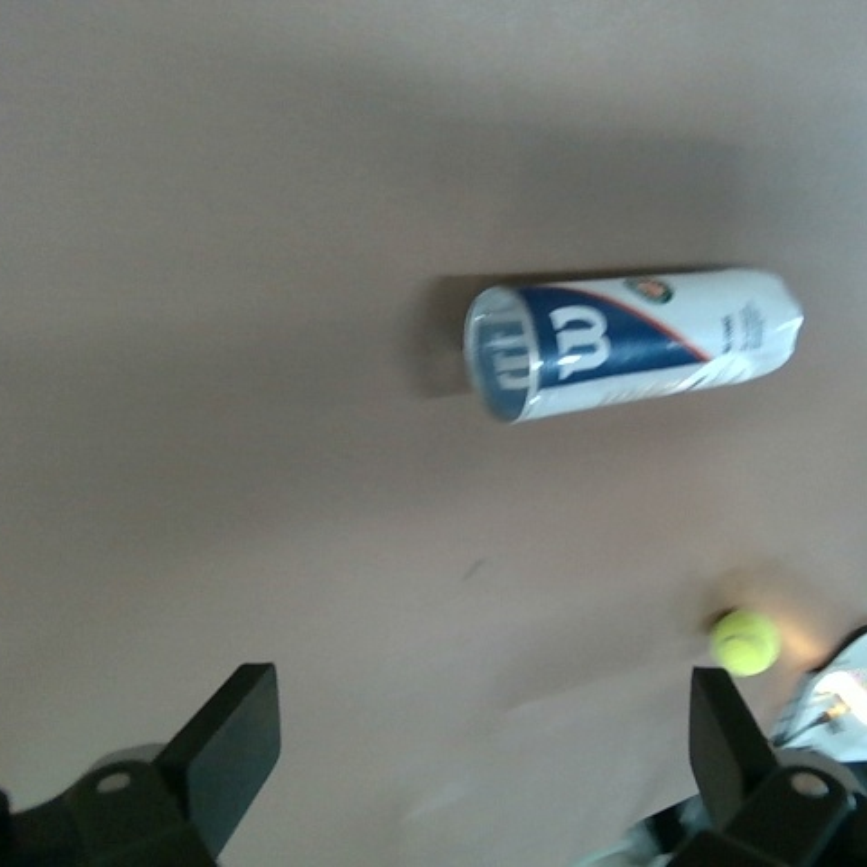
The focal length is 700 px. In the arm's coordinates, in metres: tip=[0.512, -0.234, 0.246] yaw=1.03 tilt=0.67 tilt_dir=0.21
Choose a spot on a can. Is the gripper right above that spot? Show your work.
Can: pixel (584, 344)
Going straight down, the gripper lands at: (262, 334)
Gap right in the image ~ 0.151 m
Gap up in the image ~ -0.016 m
Image right, in the arm's axes = (cos(yaw), sin(yaw)) = (cos(1.03), sin(1.03)) = (0.515, 0.857)
Image up, in the arm's axes = (-sin(yaw), cos(yaw)) = (-0.857, 0.515)
Move = gap right * image right + gap up * image up = 0.151 * (0.515, 0.857) + (-0.016) * (-0.857, 0.515) = (0.091, 0.121) m
Target = tip + move = (0.512, -0.234) + (0.091, 0.121) = (0.603, -0.113) m
Distance to move = sqrt(0.091**2 + 0.121**2) = 0.151 m
Lined up (within 0.02 m)? 0.151 >= 0.02, so no
